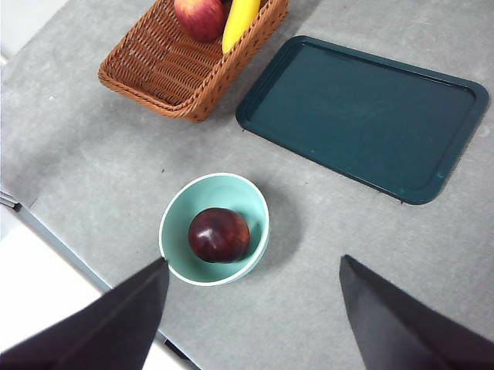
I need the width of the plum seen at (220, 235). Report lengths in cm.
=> 6.5 cm
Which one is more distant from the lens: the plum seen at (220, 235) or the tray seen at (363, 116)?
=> the tray
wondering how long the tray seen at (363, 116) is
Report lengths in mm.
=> 271 mm
